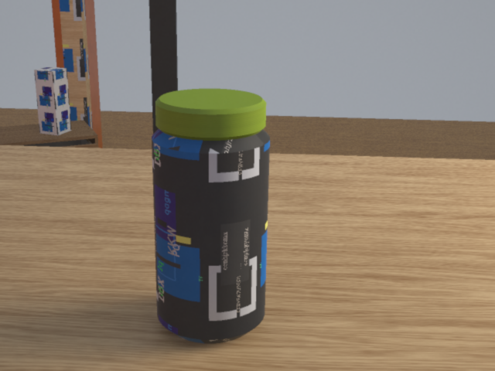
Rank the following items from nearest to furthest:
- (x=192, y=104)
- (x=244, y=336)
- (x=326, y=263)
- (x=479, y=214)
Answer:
(x=192, y=104) < (x=244, y=336) < (x=326, y=263) < (x=479, y=214)

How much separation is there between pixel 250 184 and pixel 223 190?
1.5 centimetres

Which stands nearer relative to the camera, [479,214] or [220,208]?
[220,208]

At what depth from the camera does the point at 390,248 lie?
0.47 m

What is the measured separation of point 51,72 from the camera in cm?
189.4

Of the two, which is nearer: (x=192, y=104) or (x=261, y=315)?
(x=192, y=104)

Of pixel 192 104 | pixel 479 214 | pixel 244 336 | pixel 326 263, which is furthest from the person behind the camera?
pixel 479 214

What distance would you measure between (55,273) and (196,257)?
13.9 centimetres

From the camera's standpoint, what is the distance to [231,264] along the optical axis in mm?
327

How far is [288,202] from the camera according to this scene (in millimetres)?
548

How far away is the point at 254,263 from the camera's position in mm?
336

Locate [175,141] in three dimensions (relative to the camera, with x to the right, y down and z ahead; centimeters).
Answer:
(-3.4, -2.1, 31.2)

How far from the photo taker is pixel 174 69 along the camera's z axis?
2.72 metres

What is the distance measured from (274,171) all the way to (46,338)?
0.33 m

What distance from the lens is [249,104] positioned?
0.31 meters

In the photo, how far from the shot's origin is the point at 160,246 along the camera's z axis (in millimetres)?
336

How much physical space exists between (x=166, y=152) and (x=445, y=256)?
23.5 centimetres

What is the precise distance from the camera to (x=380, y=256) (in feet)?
1.48

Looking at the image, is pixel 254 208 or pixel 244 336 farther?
pixel 244 336

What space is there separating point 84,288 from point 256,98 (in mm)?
166

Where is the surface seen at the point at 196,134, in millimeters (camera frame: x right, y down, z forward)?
(-24, -24, 305)

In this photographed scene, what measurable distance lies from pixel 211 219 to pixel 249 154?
0.04 metres

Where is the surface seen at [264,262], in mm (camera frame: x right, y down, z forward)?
(9, 41, 346)
